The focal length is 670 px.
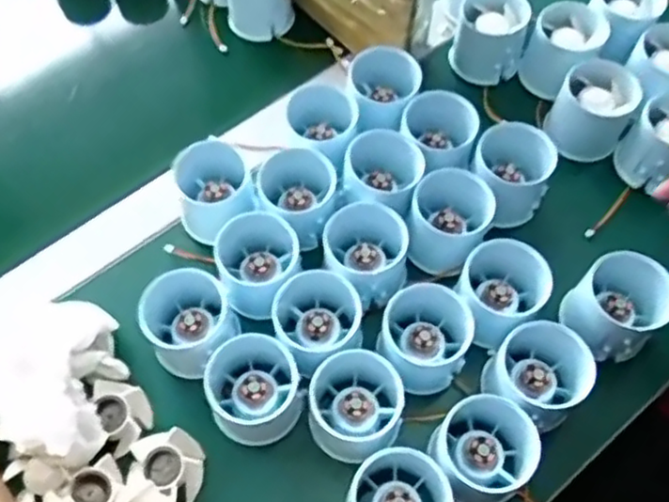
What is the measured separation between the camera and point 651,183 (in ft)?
1.58

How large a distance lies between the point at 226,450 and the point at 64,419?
9.6cm

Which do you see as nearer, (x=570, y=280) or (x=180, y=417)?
(x=180, y=417)

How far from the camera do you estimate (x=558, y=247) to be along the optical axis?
48.4cm

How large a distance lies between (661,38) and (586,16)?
0.186ft

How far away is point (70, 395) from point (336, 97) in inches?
10.47

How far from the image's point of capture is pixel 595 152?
492 mm

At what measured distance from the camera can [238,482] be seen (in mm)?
393

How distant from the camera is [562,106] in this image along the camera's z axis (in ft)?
1.59

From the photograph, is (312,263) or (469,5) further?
(469,5)

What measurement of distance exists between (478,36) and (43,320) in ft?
1.22

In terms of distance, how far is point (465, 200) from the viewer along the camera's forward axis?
1.493ft

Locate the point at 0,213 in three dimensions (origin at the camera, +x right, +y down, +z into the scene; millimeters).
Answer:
(-474, -53, 942)

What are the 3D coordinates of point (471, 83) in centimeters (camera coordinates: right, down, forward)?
(11.1, -13.6, 54.4)

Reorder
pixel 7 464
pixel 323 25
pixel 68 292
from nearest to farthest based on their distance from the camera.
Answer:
pixel 7 464 → pixel 68 292 → pixel 323 25

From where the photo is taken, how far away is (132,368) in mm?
425

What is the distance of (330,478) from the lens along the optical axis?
39.3 centimetres

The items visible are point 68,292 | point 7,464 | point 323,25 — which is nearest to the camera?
point 7,464

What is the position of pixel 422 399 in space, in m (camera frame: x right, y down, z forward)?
(0.055, 0.093, 0.423)

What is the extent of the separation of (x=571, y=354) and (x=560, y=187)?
0.16 metres

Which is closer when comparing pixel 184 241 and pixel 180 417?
pixel 180 417

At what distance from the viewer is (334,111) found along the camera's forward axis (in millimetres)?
490

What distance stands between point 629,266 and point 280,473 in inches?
9.76
